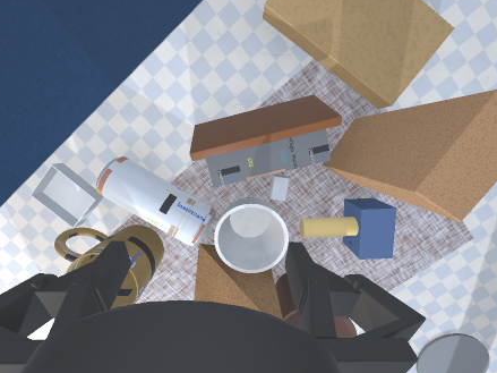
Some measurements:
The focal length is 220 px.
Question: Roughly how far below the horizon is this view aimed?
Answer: Roughly 79°

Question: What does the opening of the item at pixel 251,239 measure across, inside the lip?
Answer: Roughly 7.2 centimetres

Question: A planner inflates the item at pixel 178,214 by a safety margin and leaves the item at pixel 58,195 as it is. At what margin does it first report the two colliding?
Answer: Roughly 2.1 centimetres

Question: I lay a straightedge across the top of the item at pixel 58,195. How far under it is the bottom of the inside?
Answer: Roughly 1.7 centimetres

